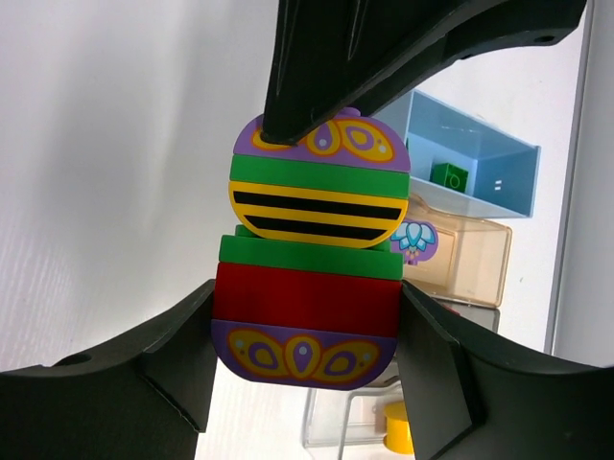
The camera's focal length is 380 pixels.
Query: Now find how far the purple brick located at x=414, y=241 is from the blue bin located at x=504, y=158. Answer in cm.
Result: ~15.0 cm
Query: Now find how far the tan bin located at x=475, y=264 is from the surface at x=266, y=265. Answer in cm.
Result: ~33.4 cm
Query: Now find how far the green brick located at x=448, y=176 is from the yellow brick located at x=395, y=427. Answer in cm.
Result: ~25.4 cm
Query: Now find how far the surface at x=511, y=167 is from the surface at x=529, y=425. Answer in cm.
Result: ~39.6 cm
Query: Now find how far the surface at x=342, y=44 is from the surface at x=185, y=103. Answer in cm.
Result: ~21.9 cm
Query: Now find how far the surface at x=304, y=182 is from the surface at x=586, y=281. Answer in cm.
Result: ~55.7 cm
